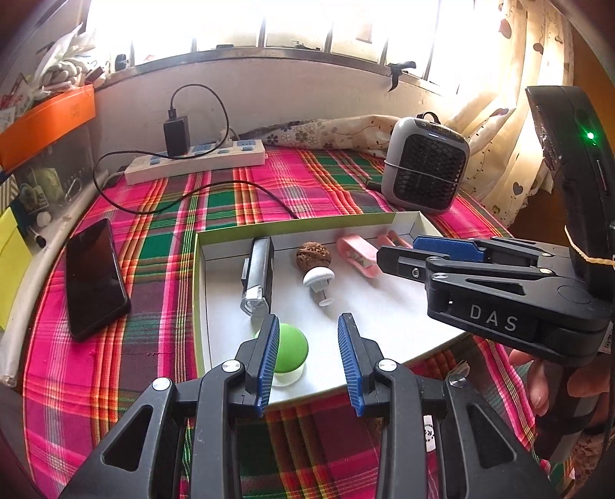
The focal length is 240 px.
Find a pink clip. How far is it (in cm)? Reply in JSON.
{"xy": [357, 255], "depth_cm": 21.3}
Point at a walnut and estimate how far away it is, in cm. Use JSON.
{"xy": [313, 256], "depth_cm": 20.0}
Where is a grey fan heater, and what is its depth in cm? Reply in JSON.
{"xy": [425, 169], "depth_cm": 27.2}
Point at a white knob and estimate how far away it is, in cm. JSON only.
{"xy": [317, 281], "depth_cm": 18.6}
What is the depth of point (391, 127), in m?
0.426
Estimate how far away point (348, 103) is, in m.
0.444
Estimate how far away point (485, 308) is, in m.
0.066
